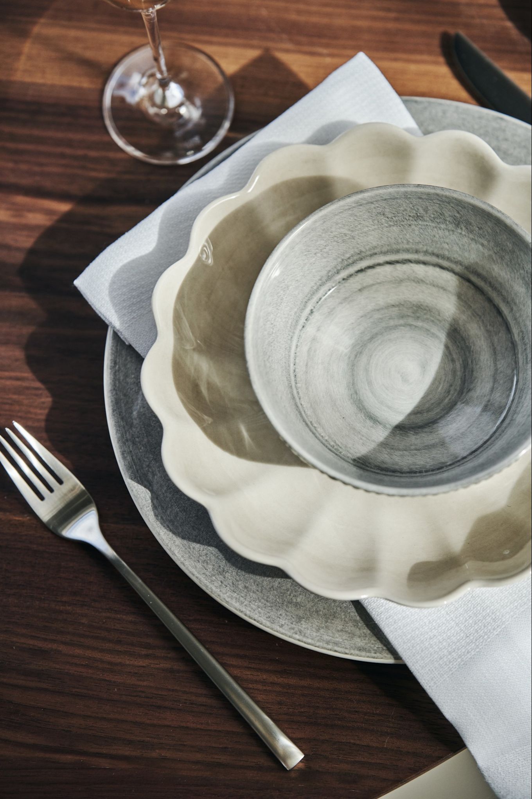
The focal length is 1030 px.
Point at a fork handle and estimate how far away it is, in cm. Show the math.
Location: (214, 669)
Edge pixels: (105, 548), (297, 762)
Size in pixels = sqrt((297 - 105)^2 + (762 - 548)^2) = 288 px
Actual size: about 13.0 cm
Depth = focal length * actual size / size in pixels = 1030 * 13.0 / 288 = 46.5 cm
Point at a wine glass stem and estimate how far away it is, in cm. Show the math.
Location: (156, 46)
Edge pixels: (148, 11), (165, 88)
Size in pixels = sqrt((165 - 148)^2 + (88 - 11)^2) = 79 px
Actual size: about 3.8 cm
Depth = focal length * actual size / size in pixels = 1030 * 3.8 / 79 = 49.5 cm
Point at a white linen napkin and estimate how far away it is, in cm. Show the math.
Location: (177, 216)
Edge pixels: (93, 307), (378, 69)
Size in pixels = sqrt((378 - 93)^2 + (307 - 69)^2) = 371 px
Actual size: about 16.9 cm
Depth = focal length * actual size / size in pixels = 1030 * 16.9 / 371 = 46.9 cm
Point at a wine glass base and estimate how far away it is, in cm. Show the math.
Location: (168, 109)
Edge pixels: (104, 109), (233, 102)
Size in pixels = sqrt((233 - 104)^2 + (109 - 102)^2) = 129 px
Actual size: about 6.8 cm
Depth = focal length * actual size / size in pixels = 1030 * 6.8 / 129 = 54.3 cm
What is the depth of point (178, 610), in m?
0.477
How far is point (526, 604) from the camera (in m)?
0.445
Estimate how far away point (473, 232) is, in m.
0.423
